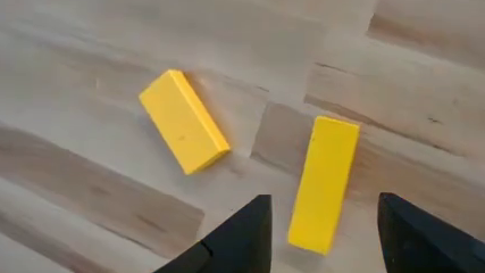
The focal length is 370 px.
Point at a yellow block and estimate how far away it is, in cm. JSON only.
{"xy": [187, 127], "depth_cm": 22.6}
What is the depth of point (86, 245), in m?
0.27
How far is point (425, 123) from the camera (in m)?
0.20
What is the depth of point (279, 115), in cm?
22.6
